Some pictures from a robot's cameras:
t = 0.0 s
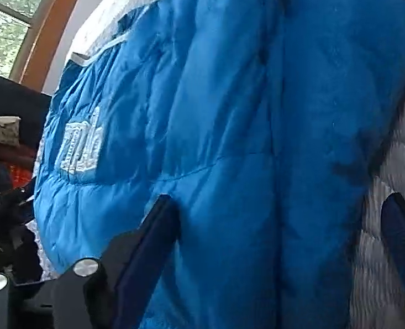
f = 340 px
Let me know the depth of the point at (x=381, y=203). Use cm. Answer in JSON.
{"result_cm": 11.8}
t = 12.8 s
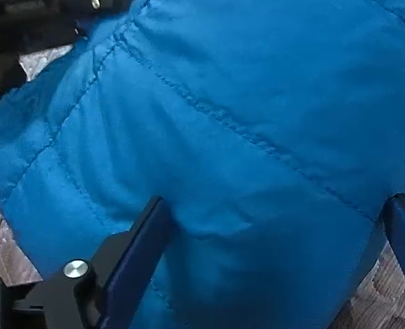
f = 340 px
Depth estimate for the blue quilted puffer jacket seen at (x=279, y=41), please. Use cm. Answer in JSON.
{"result_cm": 12.3}
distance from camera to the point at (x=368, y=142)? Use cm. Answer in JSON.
{"result_cm": 11.1}
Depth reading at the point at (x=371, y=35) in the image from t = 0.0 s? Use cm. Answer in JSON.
{"result_cm": 10.2}
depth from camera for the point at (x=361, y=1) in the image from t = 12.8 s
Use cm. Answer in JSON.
{"result_cm": 11.3}
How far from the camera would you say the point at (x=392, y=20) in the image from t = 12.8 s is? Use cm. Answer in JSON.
{"result_cm": 10.9}
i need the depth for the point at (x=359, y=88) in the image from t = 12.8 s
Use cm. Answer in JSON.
{"result_cm": 11.1}
